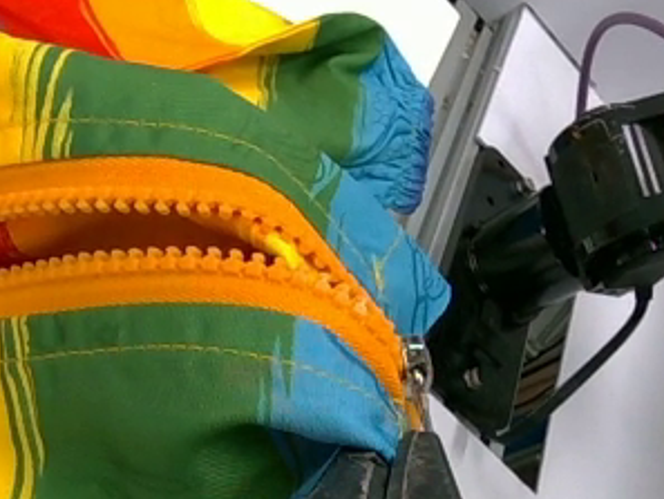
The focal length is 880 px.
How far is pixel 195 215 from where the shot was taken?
0.466 feet

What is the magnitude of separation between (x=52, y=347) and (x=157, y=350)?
2.1 centimetres

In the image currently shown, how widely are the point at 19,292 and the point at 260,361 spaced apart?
4.6cm

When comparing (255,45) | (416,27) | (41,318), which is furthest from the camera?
(416,27)

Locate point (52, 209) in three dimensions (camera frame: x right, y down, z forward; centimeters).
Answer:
(-4.5, -0.6, 15.0)

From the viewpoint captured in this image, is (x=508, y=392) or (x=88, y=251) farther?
(x=508, y=392)

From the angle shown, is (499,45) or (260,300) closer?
(260,300)

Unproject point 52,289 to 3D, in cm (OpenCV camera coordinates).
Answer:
(-4.4, 0.7, 14.6)

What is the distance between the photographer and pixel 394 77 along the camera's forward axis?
508 millimetres

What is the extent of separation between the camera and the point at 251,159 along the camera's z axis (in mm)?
150

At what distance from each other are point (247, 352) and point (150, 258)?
0.075 ft

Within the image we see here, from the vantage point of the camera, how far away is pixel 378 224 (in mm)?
165

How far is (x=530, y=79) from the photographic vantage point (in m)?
0.68

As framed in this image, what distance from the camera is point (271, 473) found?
0.13 m

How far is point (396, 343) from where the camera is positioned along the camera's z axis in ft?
0.47

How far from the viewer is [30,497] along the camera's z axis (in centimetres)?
14.5

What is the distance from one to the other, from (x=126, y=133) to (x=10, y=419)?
5.1 cm
